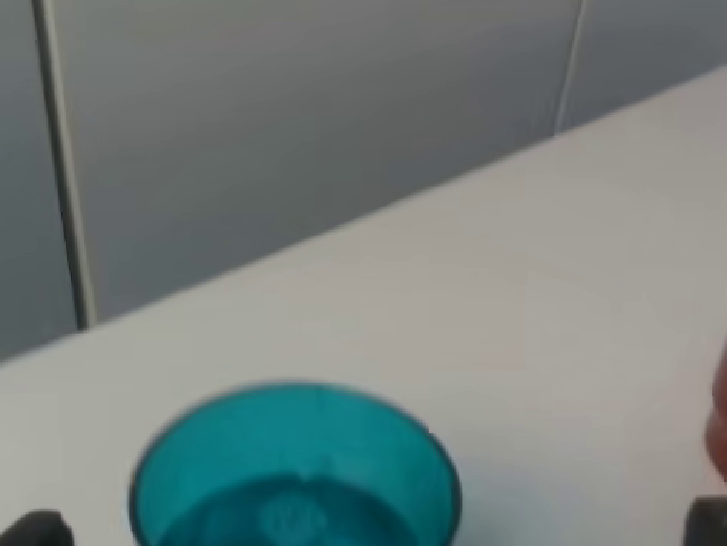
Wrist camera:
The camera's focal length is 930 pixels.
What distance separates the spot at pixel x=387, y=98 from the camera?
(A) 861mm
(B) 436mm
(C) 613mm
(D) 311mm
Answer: (C) 613mm
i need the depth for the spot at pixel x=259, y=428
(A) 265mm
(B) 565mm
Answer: (A) 265mm
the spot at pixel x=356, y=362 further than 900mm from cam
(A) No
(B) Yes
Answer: (A) No
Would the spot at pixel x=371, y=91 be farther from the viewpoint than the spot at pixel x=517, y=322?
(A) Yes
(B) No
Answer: (A) Yes
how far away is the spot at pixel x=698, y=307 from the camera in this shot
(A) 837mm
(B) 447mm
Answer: (B) 447mm
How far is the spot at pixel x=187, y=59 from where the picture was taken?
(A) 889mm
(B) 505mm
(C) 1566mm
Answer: (B) 505mm
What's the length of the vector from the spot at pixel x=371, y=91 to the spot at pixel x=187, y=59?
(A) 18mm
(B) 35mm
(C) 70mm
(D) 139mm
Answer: (D) 139mm
